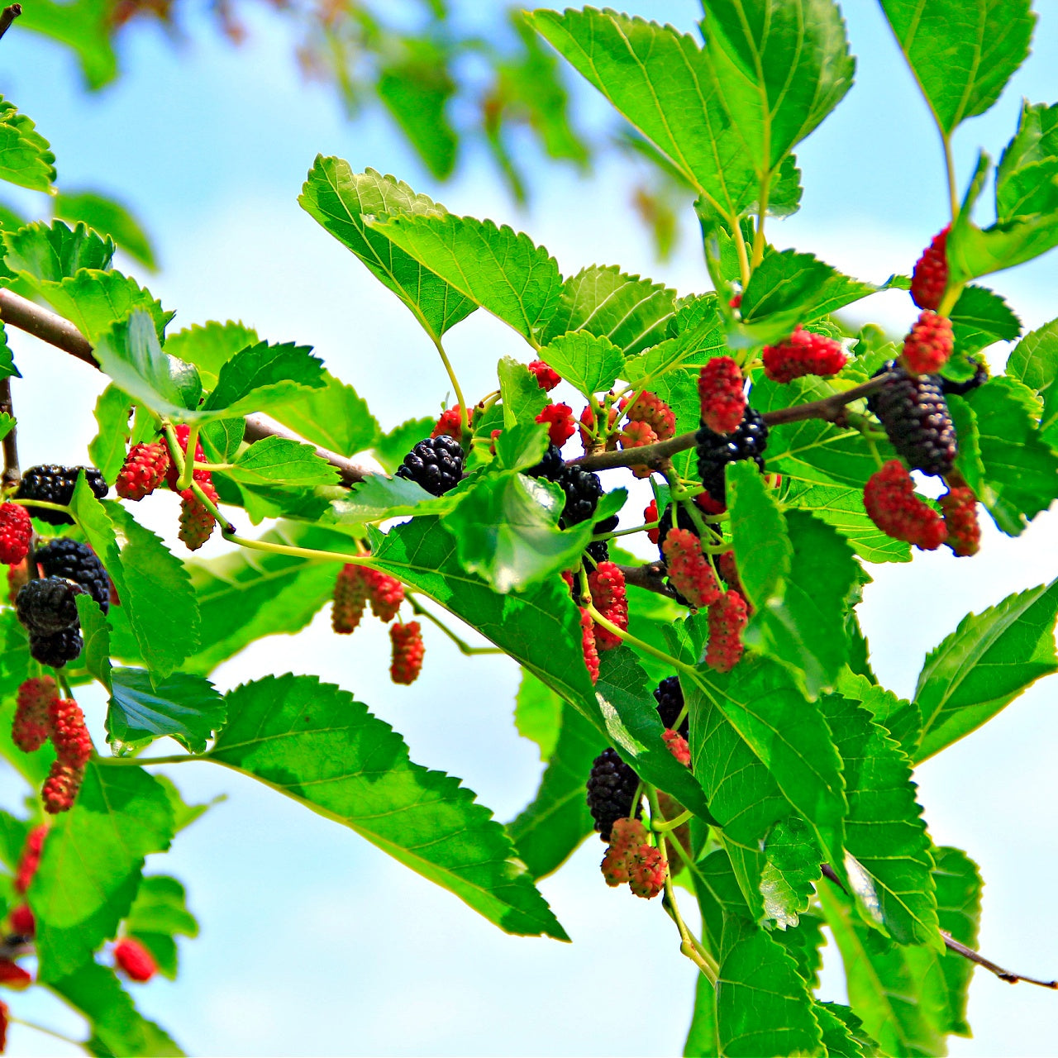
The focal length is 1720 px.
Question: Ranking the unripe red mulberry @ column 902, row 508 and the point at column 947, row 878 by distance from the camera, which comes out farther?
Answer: point at column 947, row 878

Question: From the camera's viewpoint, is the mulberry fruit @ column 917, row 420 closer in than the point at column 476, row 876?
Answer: yes

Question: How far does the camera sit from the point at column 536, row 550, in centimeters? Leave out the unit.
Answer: 31.1

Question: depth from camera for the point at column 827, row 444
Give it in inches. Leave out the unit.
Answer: 13.6

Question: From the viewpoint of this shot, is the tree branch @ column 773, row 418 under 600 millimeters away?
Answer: yes

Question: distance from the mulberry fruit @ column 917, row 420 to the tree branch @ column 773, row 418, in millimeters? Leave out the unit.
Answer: 37

